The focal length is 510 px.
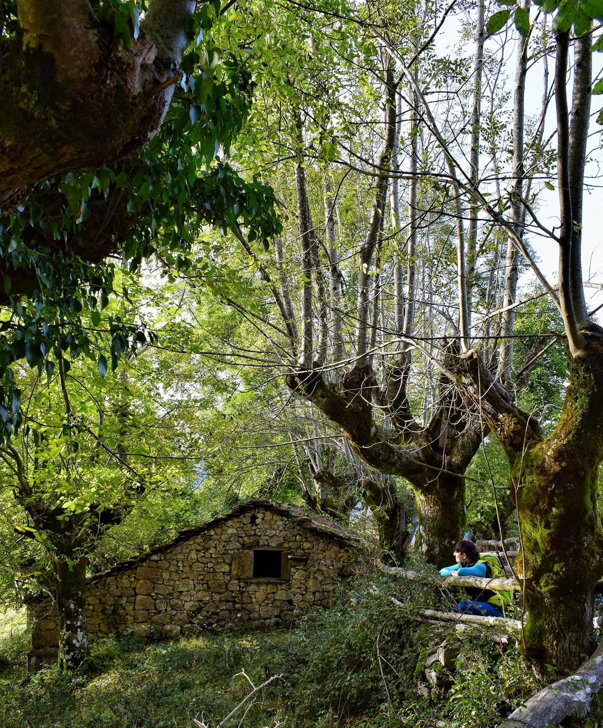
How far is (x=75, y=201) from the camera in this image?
7.16 ft

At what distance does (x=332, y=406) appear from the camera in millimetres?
6938

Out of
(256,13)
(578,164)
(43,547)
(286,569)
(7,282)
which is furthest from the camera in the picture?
(286,569)

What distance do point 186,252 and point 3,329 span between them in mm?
1419

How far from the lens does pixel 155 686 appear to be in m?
7.52

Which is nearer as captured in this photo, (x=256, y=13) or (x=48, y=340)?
(x=48, y=340)

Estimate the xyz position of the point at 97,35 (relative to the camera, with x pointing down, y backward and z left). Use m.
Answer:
(-1.00, -1.55, 0.62)

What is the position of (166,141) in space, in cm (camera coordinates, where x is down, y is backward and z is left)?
(-124, -284, 75)

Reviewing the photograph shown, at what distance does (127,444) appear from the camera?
744 centimetres

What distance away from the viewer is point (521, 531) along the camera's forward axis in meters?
3.99

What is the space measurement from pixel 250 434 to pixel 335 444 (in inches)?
94.1

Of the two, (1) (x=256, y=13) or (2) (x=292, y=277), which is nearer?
(1) (x=256, y=13)

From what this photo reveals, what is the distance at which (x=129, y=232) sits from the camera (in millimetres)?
3330

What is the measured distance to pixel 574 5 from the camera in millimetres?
1518

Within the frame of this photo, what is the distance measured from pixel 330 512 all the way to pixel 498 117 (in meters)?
11.3

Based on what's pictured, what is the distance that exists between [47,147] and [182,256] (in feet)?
10.2

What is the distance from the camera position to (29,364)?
243cm

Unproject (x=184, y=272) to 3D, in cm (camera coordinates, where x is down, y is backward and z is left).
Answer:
(-76, -428, 98)

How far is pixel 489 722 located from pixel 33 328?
4.10 m

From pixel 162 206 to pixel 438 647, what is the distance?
187 inches

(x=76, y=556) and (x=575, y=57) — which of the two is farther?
(x=76, y=556)

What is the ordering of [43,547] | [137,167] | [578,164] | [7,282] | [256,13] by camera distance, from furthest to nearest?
1. [43,547]
2. [256,13]
3. [578,164]
4. [137,167]
5. [7,282]

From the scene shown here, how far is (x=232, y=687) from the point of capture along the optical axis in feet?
23.1
